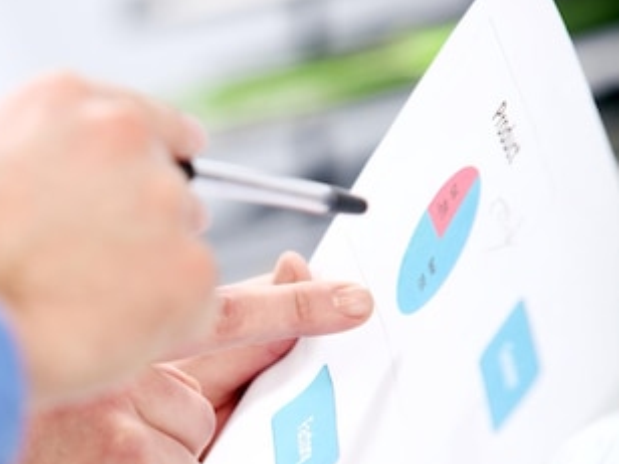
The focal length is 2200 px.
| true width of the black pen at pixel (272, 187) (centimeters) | 1 |
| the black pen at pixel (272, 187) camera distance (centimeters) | 75 |
